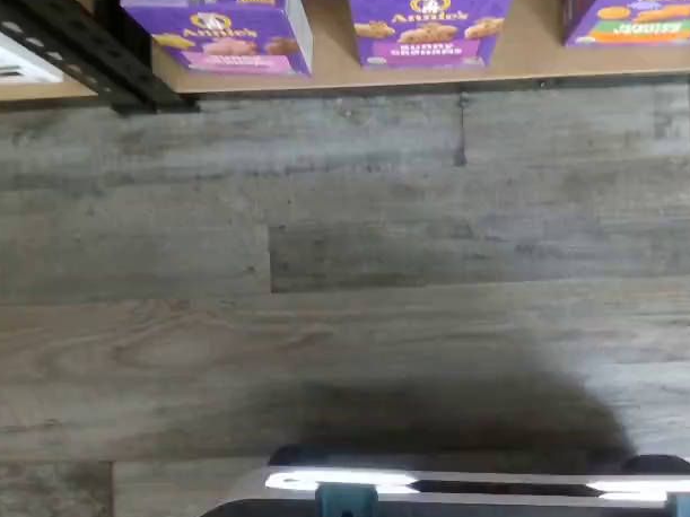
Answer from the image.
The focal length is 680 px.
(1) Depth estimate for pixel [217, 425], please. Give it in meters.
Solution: 0.826
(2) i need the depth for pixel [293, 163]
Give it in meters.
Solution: 0.837
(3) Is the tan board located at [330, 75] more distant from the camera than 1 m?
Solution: no
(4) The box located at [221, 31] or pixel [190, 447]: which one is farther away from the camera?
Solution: pixel [190, 447]
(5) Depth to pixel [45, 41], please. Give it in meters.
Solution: 0.615
